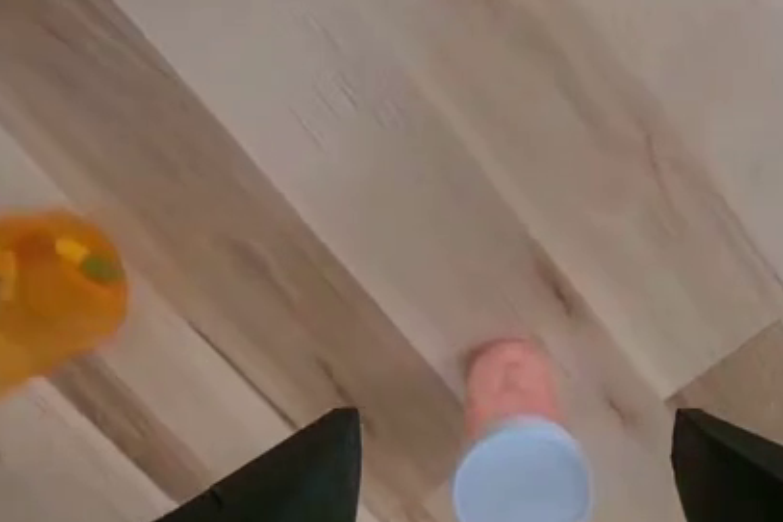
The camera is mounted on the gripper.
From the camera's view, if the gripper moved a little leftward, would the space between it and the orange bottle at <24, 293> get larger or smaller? smaller
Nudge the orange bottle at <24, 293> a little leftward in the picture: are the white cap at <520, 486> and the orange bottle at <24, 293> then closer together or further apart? further apart
